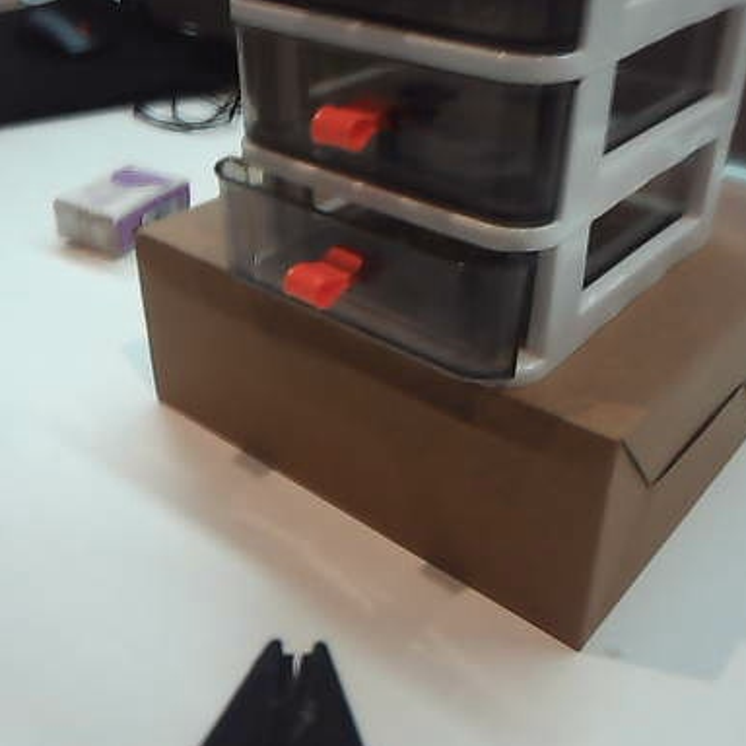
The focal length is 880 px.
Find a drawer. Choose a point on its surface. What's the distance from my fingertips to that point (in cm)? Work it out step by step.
Where the fingertips would meet: at (299, 679), depth: about 9.6 cm
Drawer: at (473, 144), depth: about 25.2 cm
Forward = object depth - fingertip depth = 25.2 - 9.6 = 15.6 cm
Right of the fingertips: about 3.5 cm
Down from the fingertips: about -9.2 cm
Total distance = sqrt(forward^2 + right^2 + down^2) = sqrt(15.6^2 + 3.5^2 + (-9.2)^2) = 18.4 cm
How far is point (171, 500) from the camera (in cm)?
37.4
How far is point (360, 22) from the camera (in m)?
0.259
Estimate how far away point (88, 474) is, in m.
0.388
